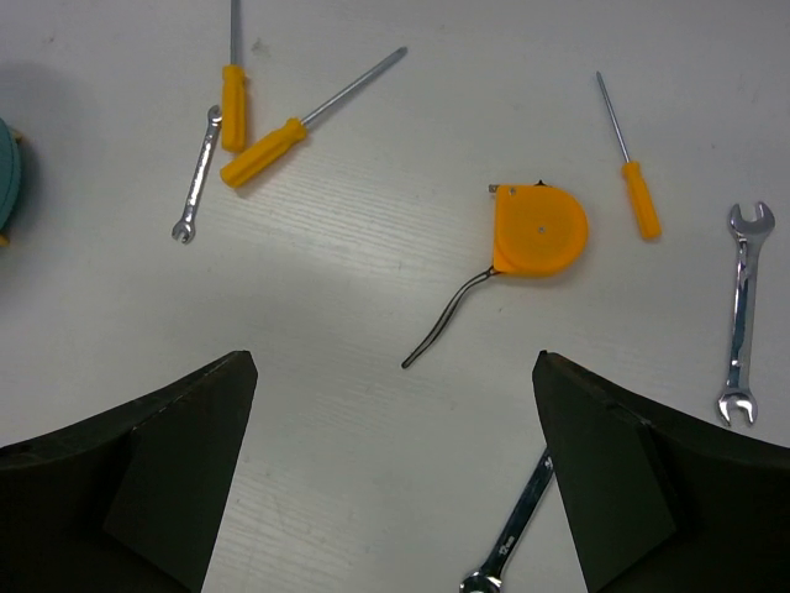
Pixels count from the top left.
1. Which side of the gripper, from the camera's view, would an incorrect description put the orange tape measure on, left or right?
left
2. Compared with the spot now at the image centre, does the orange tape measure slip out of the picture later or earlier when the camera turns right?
later
